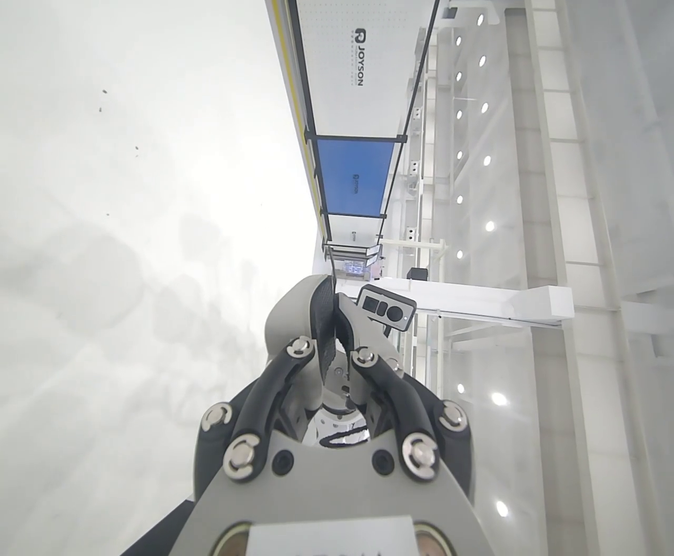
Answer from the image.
Prompt: How far from the camera would you say the spot at pixel [114, 78] is?
Response: 0.13 meters

Prompt: Please determine how far apart the spot at pixel [80, 133] and the spot at pixel [442, 268] are.
Response: 5.28 meters

Prompt: I want to know how far the spot at pixel [224, 213] is from the camera.
Response: 0.26 meters

Prompt: Work out how far the spot at pixel [331, 237] is from the spot at pixel [114, 78].
Response: 3.04 meters

Prompt: Tell me how far into the scene the spot at pixel [331, 237] sits, measured from the camera.
Response: 3.12 meters

